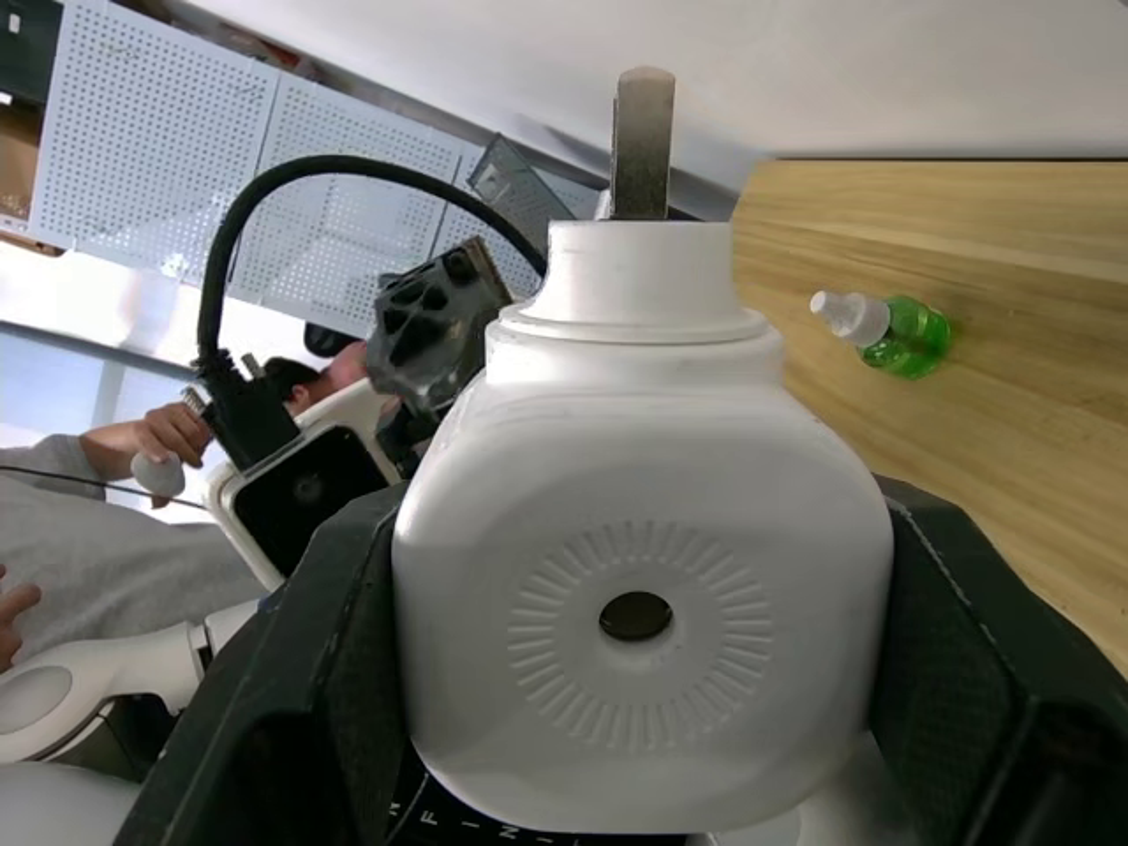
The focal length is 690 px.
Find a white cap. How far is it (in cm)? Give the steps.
Location: (855, 318)
Edges: (809, 305), (887, 328)
Span in pixels = √((887 − 809)² + (328 − 305)²) = 81 px
Real span ≈ 4.1 cm
Distance from the camera = focal length × real span / span in pixels = 690 × 4.1 / 81 = 34.9 cm
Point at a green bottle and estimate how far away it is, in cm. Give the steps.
Location: (903, 335)
Edges: (865, 362), (889, 298)
Span in pixels = √((889 − 865)² + (362 − 298)²) = 68 px
Real span ≈ 3.7 cm
Distance from the camera = focal length × real span / span in pixels = 690 × 3.7 / 68 = 37.5 cm
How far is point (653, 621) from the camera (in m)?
0.081
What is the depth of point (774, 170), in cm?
66.1
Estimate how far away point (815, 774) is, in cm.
8.2
